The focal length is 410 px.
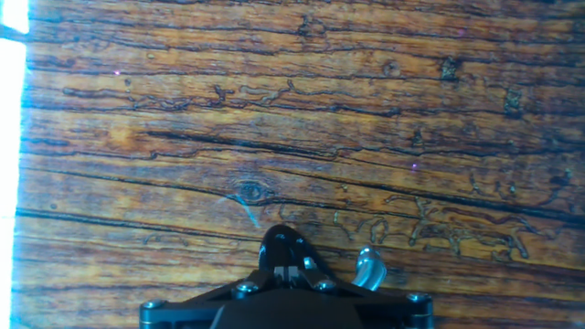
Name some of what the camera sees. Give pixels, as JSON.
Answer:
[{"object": "tap", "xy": [370, 268]}]

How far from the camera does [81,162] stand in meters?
0.401

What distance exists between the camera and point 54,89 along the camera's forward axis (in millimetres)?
393

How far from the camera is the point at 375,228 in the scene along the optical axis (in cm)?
43.3

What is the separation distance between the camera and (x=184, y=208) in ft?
1.358

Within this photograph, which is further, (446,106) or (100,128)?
(446,106)

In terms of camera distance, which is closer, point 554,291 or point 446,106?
point 446,106

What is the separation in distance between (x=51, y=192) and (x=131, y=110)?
0.363ft

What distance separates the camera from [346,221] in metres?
0.430

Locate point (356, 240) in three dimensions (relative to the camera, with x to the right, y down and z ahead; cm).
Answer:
(6.5, 8.4, 43.3)

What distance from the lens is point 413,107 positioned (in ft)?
1.393

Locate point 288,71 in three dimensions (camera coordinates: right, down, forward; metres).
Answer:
(-0.007, -0.089, 0.411)

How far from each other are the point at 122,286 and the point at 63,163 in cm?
13.4

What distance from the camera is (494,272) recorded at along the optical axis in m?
0.449

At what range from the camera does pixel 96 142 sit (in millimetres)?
401

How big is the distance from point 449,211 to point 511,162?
84 mm

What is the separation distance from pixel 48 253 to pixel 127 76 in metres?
0.190

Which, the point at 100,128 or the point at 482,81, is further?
the point at 482,81
